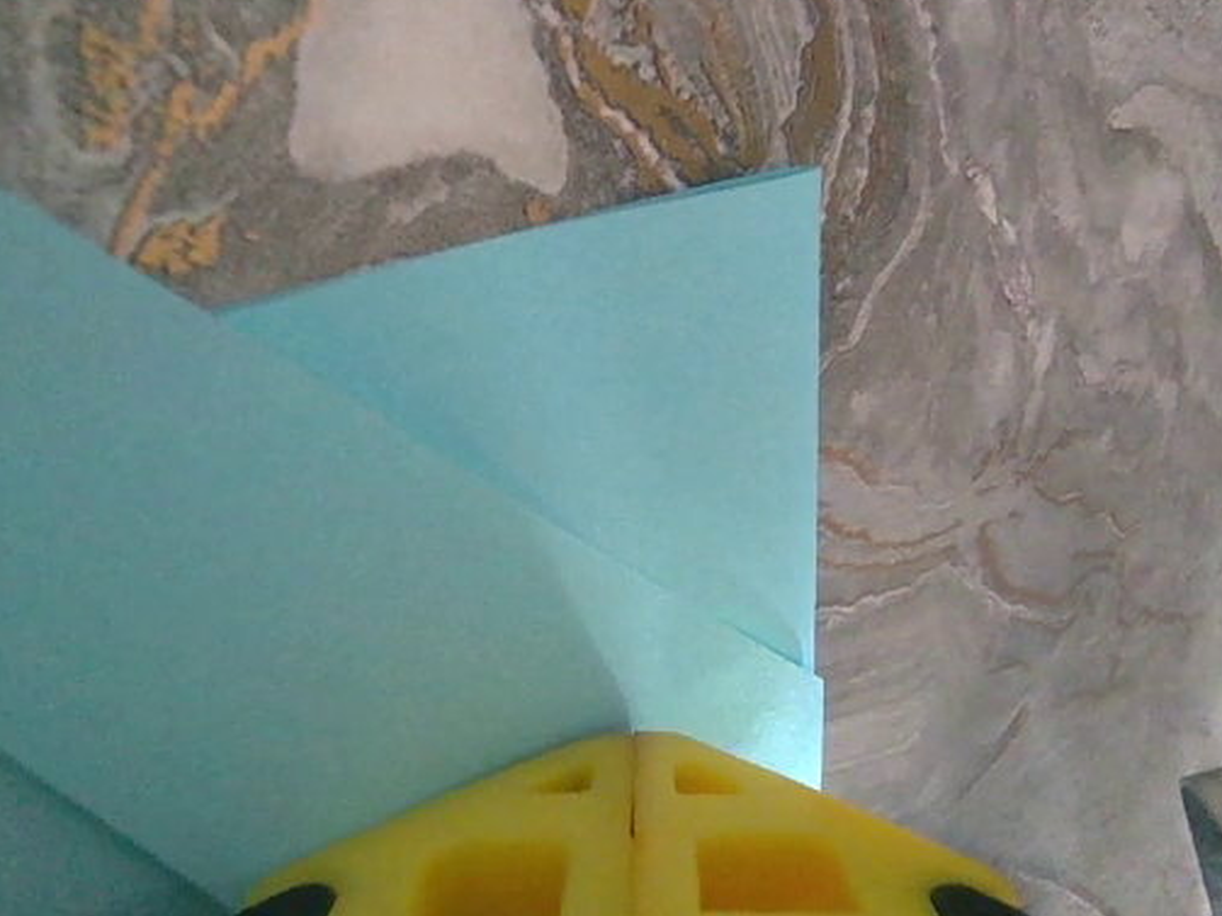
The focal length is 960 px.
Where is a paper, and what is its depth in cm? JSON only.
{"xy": [132, 545], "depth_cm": 5.9}
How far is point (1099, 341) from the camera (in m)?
0.150
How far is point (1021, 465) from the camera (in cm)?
14.1
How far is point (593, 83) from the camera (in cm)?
7.1
